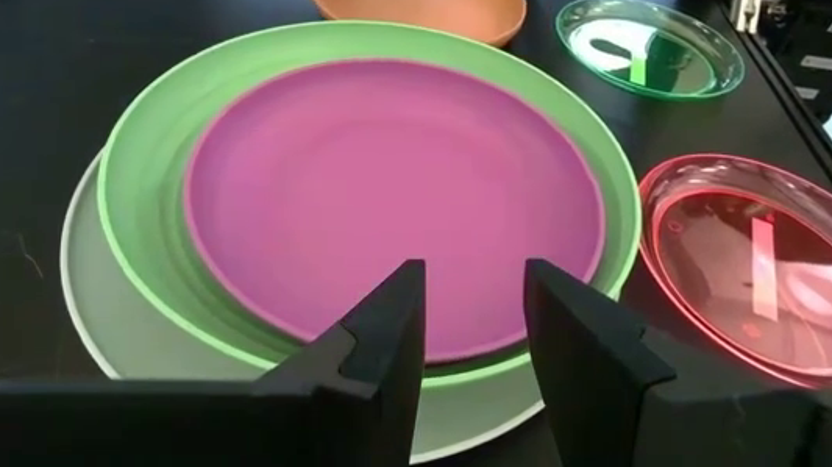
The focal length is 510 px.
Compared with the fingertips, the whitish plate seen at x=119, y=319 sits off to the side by 13.8 cm to the left.
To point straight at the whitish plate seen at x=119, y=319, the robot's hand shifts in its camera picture down.
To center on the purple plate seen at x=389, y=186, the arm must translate left.
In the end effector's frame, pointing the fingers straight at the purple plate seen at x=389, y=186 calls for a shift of 3.1 cm to the left and 3.8 cm down.
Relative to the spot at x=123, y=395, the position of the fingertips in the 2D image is higher.
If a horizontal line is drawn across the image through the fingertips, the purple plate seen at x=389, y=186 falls above it.
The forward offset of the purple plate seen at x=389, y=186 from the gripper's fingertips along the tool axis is 16.9 cm.
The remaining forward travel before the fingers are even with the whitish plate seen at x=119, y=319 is 8.1 cm.
